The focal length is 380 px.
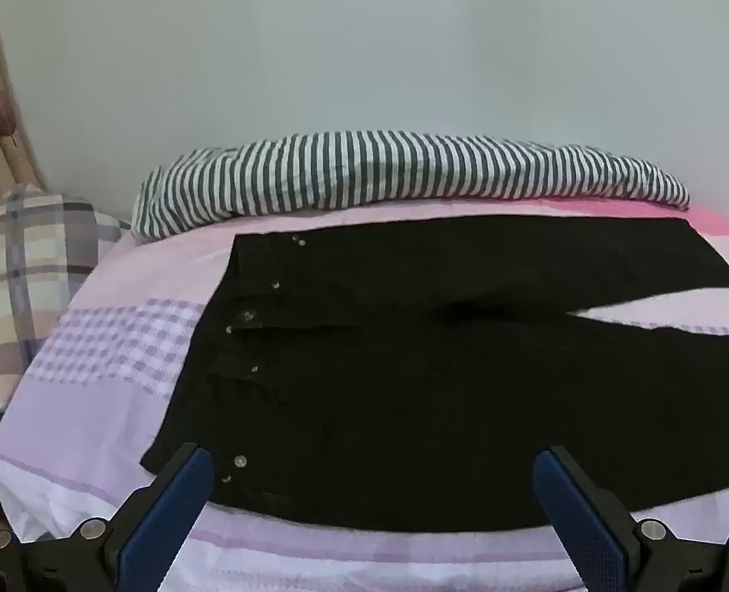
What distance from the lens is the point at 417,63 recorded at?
577mm

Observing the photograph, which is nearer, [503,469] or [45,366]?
[503,469]

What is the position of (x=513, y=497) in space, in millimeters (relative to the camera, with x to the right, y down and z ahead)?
(107, 141, 233)

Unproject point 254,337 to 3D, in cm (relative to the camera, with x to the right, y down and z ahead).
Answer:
(-11.1, 4.1, 37.4)

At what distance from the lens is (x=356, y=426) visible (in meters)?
0.291

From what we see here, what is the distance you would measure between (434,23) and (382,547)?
71.1 cm

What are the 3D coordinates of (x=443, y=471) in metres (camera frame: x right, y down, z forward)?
(0.058, 0.127, 0.256)

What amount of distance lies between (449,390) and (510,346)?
7.8cm

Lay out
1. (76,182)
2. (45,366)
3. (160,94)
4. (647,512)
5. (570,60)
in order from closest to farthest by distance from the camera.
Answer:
(647,512)
(45,366)
(570,60)
(160,94)
(76,182)

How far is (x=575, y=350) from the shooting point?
0.328 meters

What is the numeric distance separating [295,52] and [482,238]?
0.460 metres

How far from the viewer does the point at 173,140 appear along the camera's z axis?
686 millimetres

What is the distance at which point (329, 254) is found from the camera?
473 millimetres

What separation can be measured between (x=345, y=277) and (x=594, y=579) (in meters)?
0.388

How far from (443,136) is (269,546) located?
609 mm

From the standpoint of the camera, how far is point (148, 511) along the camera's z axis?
0.221ft

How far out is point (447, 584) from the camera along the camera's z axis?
18.8cm

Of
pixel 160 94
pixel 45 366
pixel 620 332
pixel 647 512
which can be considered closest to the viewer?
pixel 647 512

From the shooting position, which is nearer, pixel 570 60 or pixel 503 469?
pixel 503 469

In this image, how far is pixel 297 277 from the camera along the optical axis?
433 mm

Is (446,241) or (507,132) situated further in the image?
(507,132)

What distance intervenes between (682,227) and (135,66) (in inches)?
42.00

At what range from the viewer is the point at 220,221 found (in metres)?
0.576
